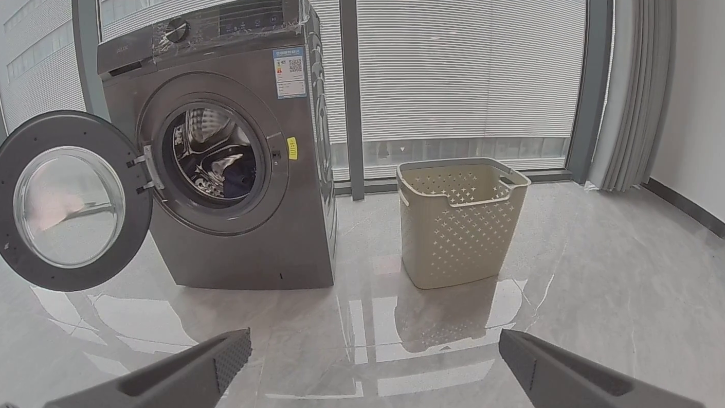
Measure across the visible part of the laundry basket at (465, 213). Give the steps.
True span ≈ 42.4 cm
Opposite edges: (462, 158), (470, 281)
Span in the image = √((470 - 462)² + (281 - 158)²) = 123 px
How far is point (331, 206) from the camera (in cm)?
91.7
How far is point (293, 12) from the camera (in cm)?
48.4
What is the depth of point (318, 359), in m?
0.625
